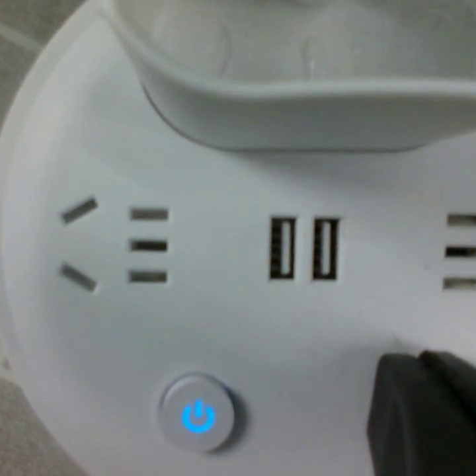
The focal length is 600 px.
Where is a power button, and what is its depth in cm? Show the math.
Pixel: (195, 410)
Endpoints: (197, 374), (197, 451)
Span in the image = 451 − 374 = 77 px
True span ≈ 1.6 cm
Depth = focal length × true span ÷ span in the image = 600 × 1.6 ÷ 77 = 12.5 cm
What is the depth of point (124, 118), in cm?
11.8
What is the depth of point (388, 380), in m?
0.111
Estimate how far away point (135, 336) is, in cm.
12.3
